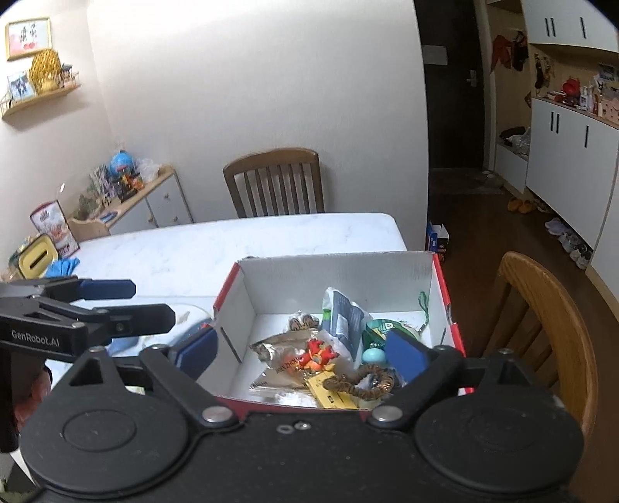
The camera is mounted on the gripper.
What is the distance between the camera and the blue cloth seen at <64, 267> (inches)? 28.5
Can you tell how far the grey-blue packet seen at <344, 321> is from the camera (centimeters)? 34.9
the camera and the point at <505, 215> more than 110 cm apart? yes
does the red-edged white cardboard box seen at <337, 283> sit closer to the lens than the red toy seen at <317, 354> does no
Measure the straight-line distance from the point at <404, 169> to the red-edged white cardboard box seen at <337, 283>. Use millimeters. 1096
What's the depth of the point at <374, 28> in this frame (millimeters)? 900
